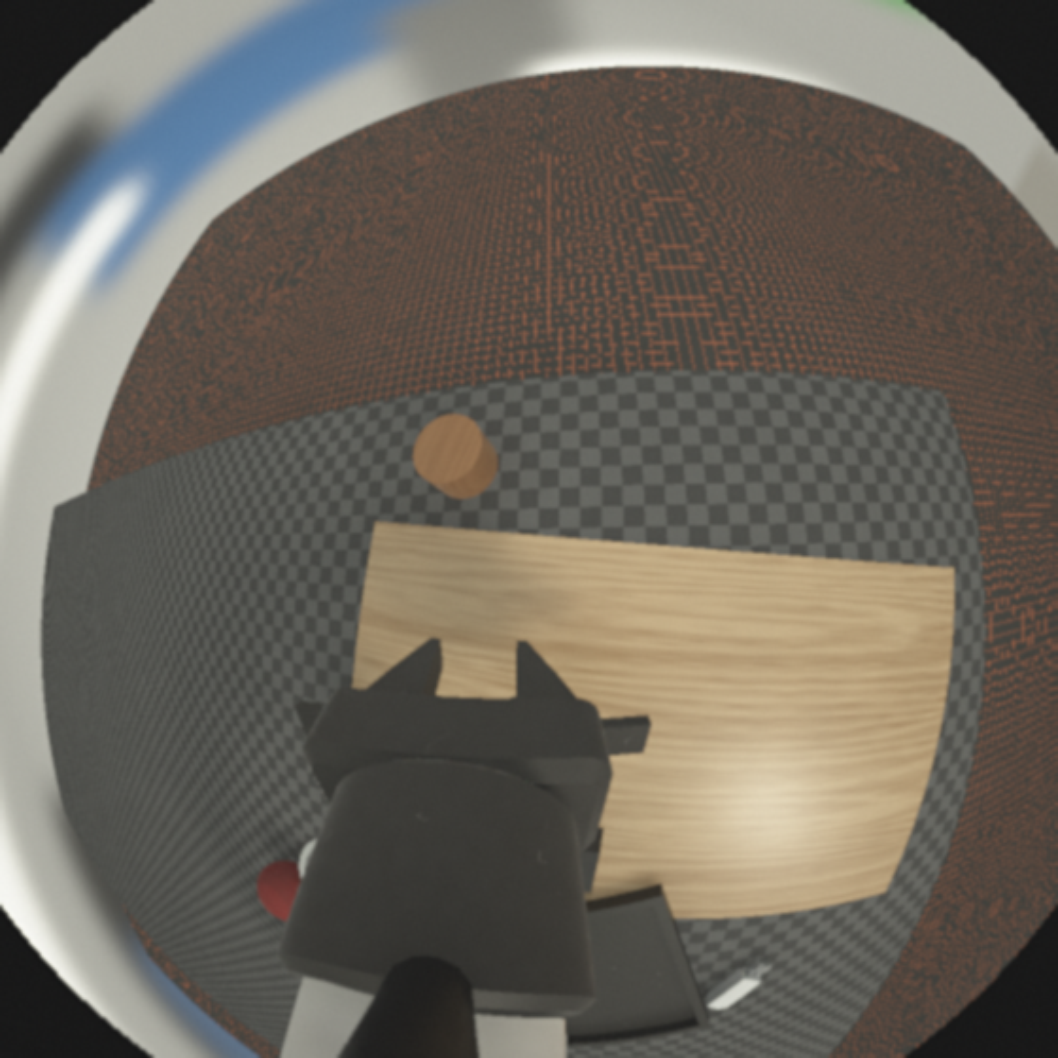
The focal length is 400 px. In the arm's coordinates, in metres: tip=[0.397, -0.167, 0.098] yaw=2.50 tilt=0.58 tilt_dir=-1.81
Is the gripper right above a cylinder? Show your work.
Cylinder: pixel (456, 456)
Going straight down, the gripper lands at: (509, 645)
Error right in the image ≈ -0.025 m
Error up in the image ≈ 0.105 m
Image right, in the arm's axes = (cos(yaw), sin(yaw)) = (cos(2.50), sin(2.50)) = (-0.801, 0.598)
Image up, in the arm's axes = (-sin(yaw), cos(yaw)) = (-0.598, -0.801)
Move = error right × image right + error up × image up = -0.025 × (-0.801, 0.598) + 0.105 × (-0.598, -0.801) = (-0.043, -0.099) m
Goal = tip + move = (0.397, -0.167) + (-0.043, -0.099) = (0.354, -0.266) m
Length of the move = √((-0.043)² + (-0.099)²) = 0.108 m
Lined up (within 0.02 m)? 0.108 ≥ 0.02, so no
